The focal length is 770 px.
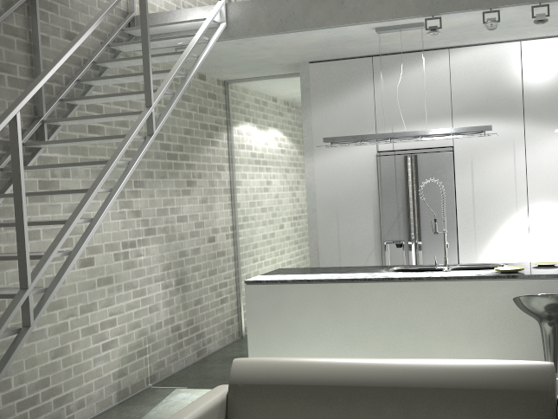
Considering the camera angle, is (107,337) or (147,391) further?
(147,391)

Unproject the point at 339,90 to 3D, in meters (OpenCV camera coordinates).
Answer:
(0.62, -1.21, 7.81)

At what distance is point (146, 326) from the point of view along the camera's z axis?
6880 millimetres

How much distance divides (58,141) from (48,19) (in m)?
1.11

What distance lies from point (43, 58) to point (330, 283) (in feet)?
8.88

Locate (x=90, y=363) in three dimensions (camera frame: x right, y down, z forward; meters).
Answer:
(-1.47, 1.20, 6.01)

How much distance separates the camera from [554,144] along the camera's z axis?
717cm

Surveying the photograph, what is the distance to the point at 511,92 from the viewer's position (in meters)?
7.28

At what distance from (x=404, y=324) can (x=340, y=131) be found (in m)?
2.66

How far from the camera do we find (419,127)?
7.57 m

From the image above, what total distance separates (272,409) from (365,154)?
13.0 feet

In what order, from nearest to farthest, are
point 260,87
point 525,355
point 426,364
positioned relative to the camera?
1. point 426,364
2. point 525,355
3. point 260,87

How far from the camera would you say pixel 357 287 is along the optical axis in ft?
19.3

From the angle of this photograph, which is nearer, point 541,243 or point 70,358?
point 70,358

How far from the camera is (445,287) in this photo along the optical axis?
5.67m

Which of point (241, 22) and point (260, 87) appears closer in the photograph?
point (241, 22)

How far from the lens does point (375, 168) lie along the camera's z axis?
7720 mm

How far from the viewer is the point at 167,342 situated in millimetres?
7244

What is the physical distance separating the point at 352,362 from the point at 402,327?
63.9 inches

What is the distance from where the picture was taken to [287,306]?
6065mm

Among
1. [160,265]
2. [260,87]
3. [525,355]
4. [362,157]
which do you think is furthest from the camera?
[260,87]

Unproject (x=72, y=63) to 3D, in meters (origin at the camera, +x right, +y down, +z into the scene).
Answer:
(-1.59, -1.12, 5.97)

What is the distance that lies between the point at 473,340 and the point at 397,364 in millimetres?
1668
